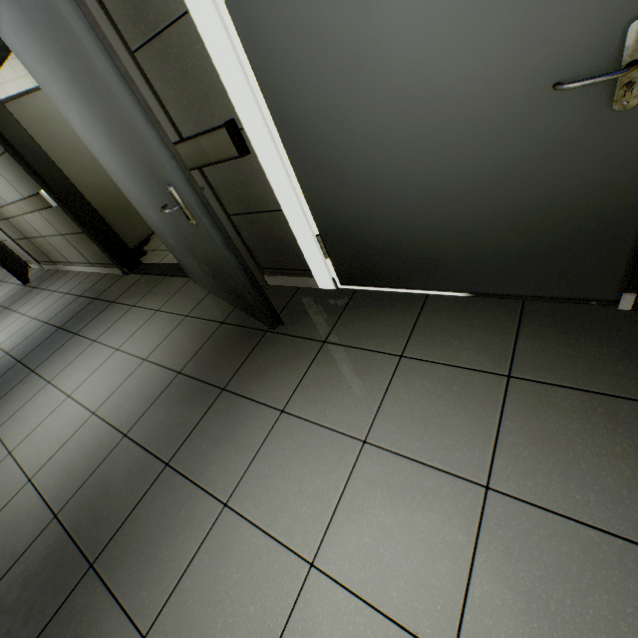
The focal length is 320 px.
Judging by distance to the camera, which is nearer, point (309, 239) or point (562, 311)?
point (562, 311)

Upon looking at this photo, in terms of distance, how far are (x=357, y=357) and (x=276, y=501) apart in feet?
2.70

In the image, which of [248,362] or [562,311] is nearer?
[562,311]

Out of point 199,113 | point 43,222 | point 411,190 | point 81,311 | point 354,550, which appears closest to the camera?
point 354,550

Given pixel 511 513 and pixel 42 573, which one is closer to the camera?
pixel 511 513

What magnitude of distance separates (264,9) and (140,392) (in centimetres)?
232

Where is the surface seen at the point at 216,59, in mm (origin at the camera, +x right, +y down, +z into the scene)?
(-480, -1219, 1497)

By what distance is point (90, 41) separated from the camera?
3.94 ft

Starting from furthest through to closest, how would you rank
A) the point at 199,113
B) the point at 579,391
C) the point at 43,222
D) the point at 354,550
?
1. the point at 43,222
2. the point at 199,113
3. the point at 579,391
4. the point at 354,550

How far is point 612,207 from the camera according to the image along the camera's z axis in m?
1.20

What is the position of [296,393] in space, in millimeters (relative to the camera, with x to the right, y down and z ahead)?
(-126, 417, 1789)

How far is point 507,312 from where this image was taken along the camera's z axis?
1661mm

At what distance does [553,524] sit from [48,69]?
307 cm

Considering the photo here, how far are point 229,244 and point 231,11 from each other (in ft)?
3.26

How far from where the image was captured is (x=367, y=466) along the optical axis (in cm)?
137

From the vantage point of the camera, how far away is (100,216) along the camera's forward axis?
3.79 m

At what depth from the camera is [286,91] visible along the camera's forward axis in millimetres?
1461

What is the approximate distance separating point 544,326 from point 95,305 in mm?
4440

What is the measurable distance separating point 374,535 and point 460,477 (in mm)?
391

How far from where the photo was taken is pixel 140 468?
1816 mm

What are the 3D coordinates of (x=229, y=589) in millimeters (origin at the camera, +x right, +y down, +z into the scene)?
(-344, 1043, 1229)

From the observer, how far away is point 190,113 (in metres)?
1.82

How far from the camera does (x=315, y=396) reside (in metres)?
1.73
